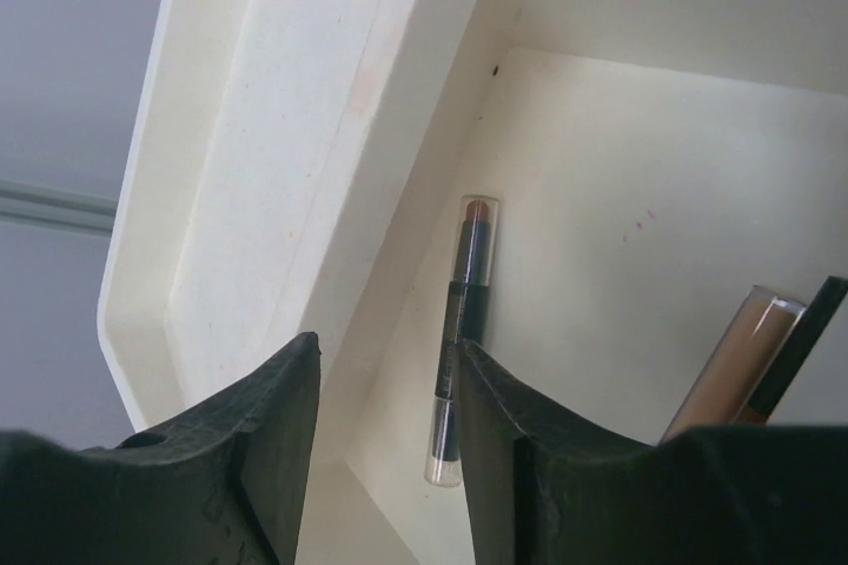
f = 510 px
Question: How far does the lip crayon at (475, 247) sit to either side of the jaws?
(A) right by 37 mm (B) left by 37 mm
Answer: A

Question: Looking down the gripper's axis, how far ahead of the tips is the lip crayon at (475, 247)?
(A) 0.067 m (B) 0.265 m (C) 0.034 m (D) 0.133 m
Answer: A

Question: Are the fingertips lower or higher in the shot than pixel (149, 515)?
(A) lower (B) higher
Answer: B

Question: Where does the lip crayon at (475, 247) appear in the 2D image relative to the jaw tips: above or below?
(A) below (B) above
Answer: B

